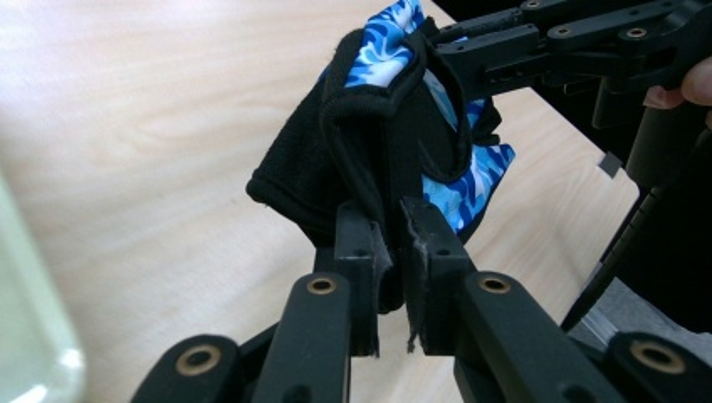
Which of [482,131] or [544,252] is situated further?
[544,252]

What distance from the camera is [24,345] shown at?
14.4 cm

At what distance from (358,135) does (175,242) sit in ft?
0.472

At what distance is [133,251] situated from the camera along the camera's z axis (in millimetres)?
180

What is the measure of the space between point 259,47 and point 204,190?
6.21 inches

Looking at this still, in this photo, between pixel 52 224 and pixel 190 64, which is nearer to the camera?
pixel 52 224

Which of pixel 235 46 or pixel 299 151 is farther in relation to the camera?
pixel 235 46

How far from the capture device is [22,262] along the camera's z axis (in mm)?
159

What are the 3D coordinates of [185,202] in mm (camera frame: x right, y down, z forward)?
(-96, 0, 205)

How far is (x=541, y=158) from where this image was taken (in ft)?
1.206

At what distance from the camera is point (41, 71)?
0.720 feet

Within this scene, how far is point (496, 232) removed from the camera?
28.3cm

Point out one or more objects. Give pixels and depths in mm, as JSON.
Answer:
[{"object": "fabric", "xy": [392, 252], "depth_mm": 93}]

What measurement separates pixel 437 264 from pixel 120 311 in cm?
15.8

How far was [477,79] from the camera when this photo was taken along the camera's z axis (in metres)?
0.140

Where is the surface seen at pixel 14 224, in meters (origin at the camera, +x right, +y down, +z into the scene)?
(-0.158, 0.010, 0.167)

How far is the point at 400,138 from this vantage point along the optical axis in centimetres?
9.5

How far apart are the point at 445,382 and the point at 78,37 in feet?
1.054
